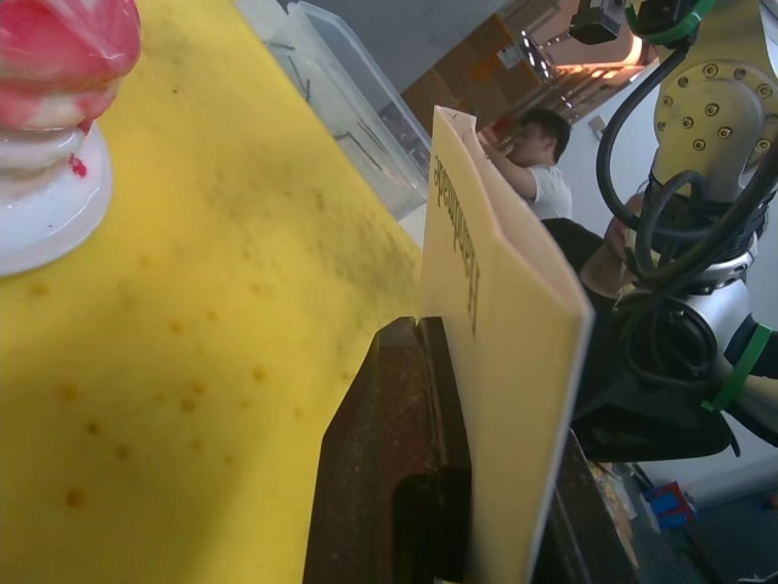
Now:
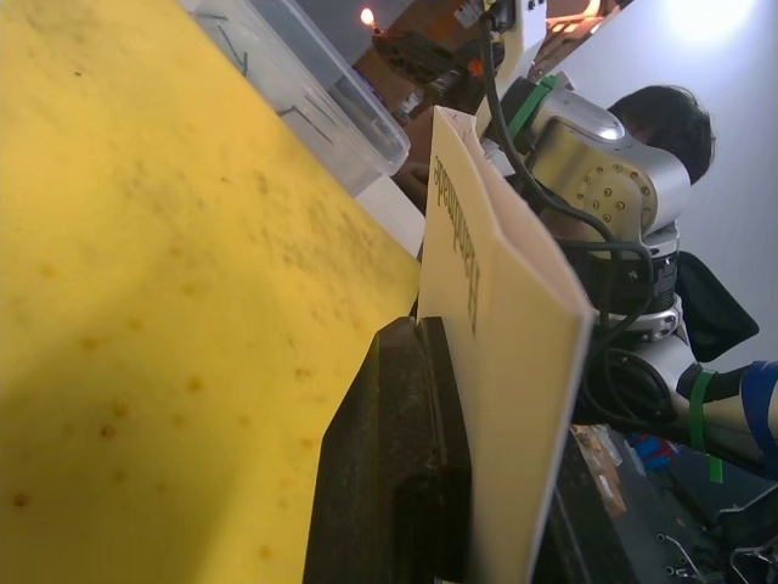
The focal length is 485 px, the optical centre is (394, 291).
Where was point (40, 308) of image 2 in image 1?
[140, 291]
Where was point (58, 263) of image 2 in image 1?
[155, 254]
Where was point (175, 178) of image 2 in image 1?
[248, 189]
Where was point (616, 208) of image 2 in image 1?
moved
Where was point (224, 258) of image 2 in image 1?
[285, 265]
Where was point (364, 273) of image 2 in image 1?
[404, 292]
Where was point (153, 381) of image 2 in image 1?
[225, 366]
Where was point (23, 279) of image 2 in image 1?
[128, 264]
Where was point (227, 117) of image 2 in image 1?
[292, 137]
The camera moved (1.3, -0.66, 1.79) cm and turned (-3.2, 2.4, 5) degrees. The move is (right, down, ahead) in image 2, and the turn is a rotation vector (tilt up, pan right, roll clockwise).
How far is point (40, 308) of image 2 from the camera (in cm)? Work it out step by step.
Match in image 1: (140, 291)
Lens distortion: small
With the camera's turn undone = (140, 291) rotated by (3.2, -2.4, -5) degrees = (113, 287)
Shift in x = 113 − 40 = 73 px
Pixels from centre = 113 − 394 = -281 px
Depth = (focal length × move right − pixels from centre × move ahead) ÷ shift = (485 × 1.3 − (-281) × 1.79) ÷ 73 = (630.5 − (-502.99)) ÷ 73 = 1133.49 ÷ 73 = 15.5 cm
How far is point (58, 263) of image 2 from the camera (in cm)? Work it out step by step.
Match in image 1: (155, 254)
Lens distortion: small
With the camera's turn undone = (155, 254) rotated by (3.2, -2.4, -5) degrees = (124, 248)
Shift in x = 124 − 58 = 66 px
Pixels from centre = 124 − 394 = -270 px
Depth = (focal length × move right − pixels from centre × move ahead) ÷ shift = (485 × 1.3 − (-270) × 1.79) ÷ 66 = (630.5 − (-483.3)) ÷ 66 = 1113.8 ÷ 66 = 16.9 cm
